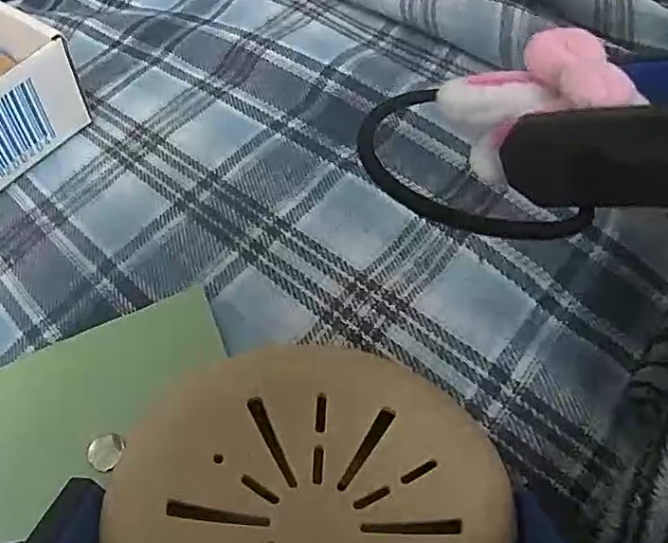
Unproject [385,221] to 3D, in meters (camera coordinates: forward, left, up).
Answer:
(0.166, -0.015, 0.014)

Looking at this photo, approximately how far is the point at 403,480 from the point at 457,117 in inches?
2.81

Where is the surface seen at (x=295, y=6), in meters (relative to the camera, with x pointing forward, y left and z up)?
(0.235, 0.016, 0.116)

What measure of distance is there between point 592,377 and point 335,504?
7.5cm

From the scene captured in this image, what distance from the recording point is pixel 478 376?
13.6 centimetres

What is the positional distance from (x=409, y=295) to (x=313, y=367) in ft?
0.143

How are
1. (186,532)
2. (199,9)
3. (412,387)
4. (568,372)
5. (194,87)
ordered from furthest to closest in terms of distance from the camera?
(199,9) → (194,87) → (568,372) → (412,387) → (186,532)

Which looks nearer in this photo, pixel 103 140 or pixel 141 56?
pixel 103 140

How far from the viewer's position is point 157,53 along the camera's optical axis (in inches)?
8.99

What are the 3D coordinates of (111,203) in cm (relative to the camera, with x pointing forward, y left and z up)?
(17.8, 7.1, 2.3)

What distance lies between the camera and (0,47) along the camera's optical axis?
0.214 metres

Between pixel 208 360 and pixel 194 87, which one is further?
pixel 194 87

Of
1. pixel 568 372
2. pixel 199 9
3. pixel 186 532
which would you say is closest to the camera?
pixel 186 532

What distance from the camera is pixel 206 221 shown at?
17.0 centimetres

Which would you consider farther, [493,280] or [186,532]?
[493,280]

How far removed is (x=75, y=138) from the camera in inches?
7.84

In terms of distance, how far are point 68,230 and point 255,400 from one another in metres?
0.099

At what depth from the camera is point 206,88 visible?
0.210 metres

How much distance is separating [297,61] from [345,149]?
0.157 feet

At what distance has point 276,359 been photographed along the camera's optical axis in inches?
4.64

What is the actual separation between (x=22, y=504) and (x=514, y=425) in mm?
119

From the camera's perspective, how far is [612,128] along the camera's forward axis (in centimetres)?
8.9

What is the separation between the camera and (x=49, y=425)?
0.430ft
